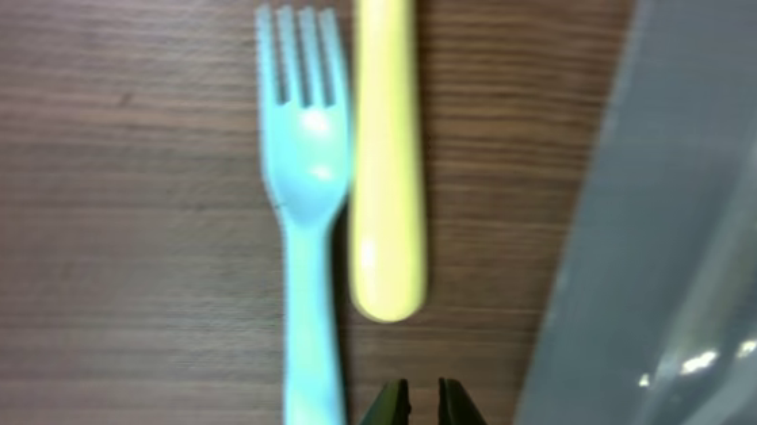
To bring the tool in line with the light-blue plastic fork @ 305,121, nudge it left.
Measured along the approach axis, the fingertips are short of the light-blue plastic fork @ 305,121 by 2.0 inches.
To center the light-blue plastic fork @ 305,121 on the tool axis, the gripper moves 1.3 inches left and 2.0 inches up.
